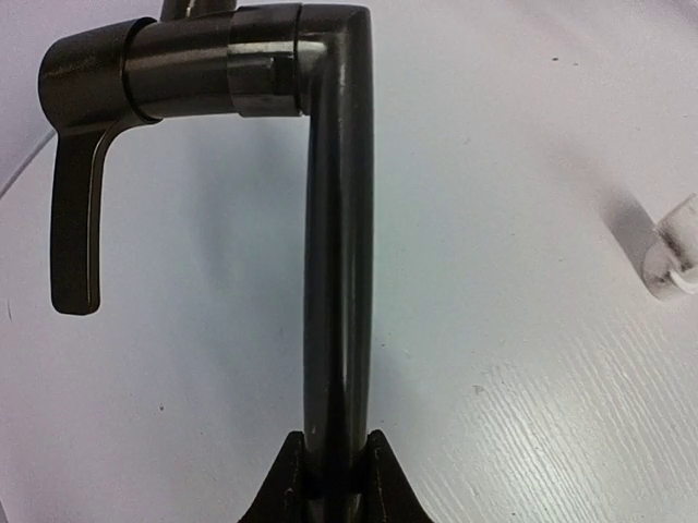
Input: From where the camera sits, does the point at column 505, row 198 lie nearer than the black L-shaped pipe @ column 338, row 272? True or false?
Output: False
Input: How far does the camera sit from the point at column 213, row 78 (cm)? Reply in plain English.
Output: Along the camera's viewing axis, the point at column 213, row 78 is 6.9 cm out.
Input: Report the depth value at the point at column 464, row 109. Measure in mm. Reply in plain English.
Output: Seen from the camera, the point at column 464, row 109 lies at a depth of 232 mm.
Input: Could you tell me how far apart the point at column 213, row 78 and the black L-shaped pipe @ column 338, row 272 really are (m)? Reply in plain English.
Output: The Euclidean distance from the point at column 213, row 78 to the black L-shaped pipe @ column 338, row 272 measures 0.048 m.
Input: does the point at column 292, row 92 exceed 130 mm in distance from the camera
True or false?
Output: False
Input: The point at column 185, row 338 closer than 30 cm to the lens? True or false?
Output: True
